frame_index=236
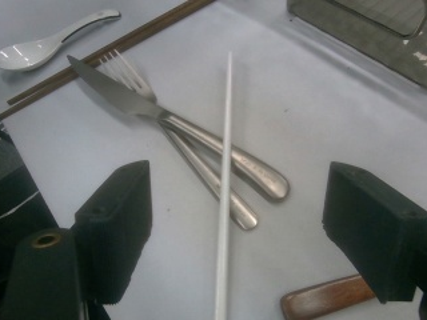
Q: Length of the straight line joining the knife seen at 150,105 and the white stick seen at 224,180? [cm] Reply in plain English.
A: Going straight from the knife seen at 150,105 to the white stick seen at 224,180 covers 8.9 centimetres.
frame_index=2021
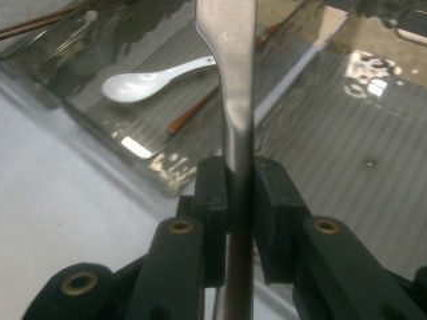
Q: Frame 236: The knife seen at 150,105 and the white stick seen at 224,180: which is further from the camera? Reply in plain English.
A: Looking at the knife seen at 150,105 and the white stick seen at 224,180, the one further back is the knife.
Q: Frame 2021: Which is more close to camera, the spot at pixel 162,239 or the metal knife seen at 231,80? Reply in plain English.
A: In the depth comparison of the spot at pixel 162,239 and the metal knife seen at 231,80, the closer one is the spot at pixel 162,239.
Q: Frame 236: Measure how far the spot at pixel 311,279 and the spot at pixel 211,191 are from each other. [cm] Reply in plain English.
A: The 3D distance between the spot at pixel 311,279 and the spot at pixel 211,191 comes to 8.4 centimetres.
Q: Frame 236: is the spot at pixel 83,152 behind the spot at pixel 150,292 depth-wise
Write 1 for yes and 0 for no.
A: 1
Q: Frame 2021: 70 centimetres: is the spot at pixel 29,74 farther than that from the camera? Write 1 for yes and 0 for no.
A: 0
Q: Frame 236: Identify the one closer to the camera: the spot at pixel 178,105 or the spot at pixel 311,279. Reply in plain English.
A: Of the spot at pixel 178,105 and the spot at pixel 311,279, nearest the camera position is the spot at pixel 311,279.
